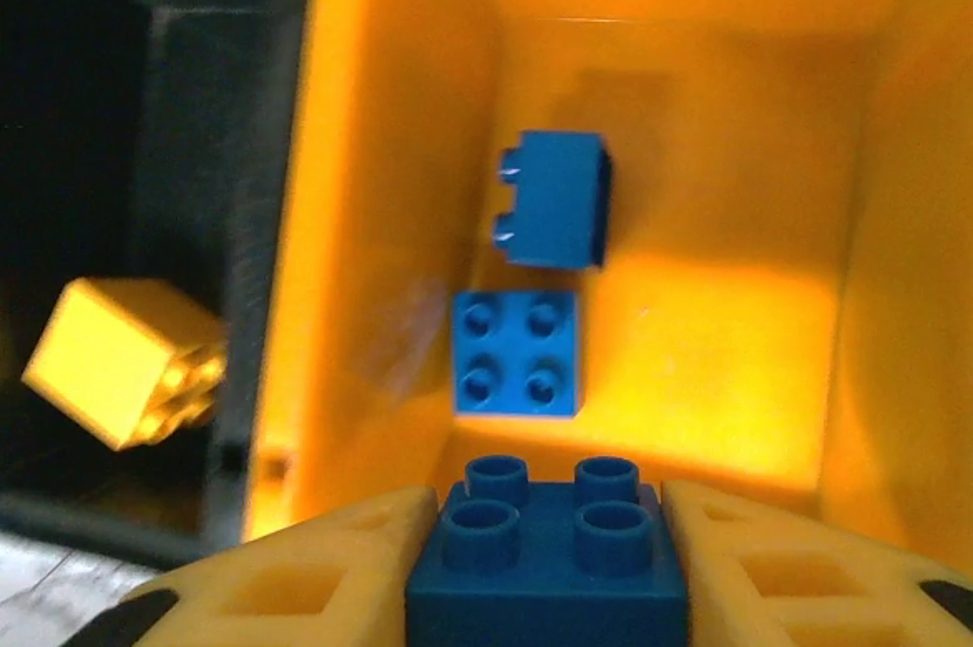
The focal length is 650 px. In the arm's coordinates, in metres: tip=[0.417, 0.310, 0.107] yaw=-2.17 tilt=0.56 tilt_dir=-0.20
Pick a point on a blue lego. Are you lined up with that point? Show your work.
Blue lego: pixel (548, 584)
Where the gripper would land: (544, 513)
Offset right in the image: about 0.006 m
Offset up in the image: about -0.001 m
Image right, in the arm's axes = (cos(yaw), sin(yaw)) = (cos(-2.17), sin(-2.17)) = (-0.564, -0.826)
Image up, in the arm's axes = (-sin(yaw), cos(yaw)) = (0.826, -0.564)
Move = offset right * image right + offset up * image up = 0.006 * (-0.564, -0.826) + (-0.001) * (0.826, -0.564) = (-0.004, -0.004) m
New position = tip + move = (0.417, 0.310) + (-0.004, -0.004) = (0.413, 0.306) m
Length of the move = sqrt((-0.004)^2 + (-0.004)^2) = 0.006 m
Lined up (within 0.02 m)? 0.006 < 0.02, so yes
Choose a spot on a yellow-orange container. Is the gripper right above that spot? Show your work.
Yellow-orange container: pixel (696, 52)
Where the gripper would land: (544, 513)
Offset right in the image: about 0.024 m
Offset up in the image: about 0.098 m
Image right, in the arm's axes = (cos(yaw), sin(yaw)) = (cos(-2.17), sin(-2.17)) = (-0.564, -0.826)
Image up, in the arm's axes = (-sin(yaw), cos(yaw)) = (0.826, -0.564)
Move = offset right * image right + offset up * image up = 0.024 * (-0.564, -0.826) + 0.098 * (0.826, -0.564) = (0.067, -0.075) m
New position = tip + move = (0.417, 0.310) + (0.067, -0.075) = (0.484, 0.235) m
Length of the move = sqrt(0.067^2 + (-0.075)^2) = 0.101 m
Lined up (within 0.02 m)? 0.101 >= 0.02, so no
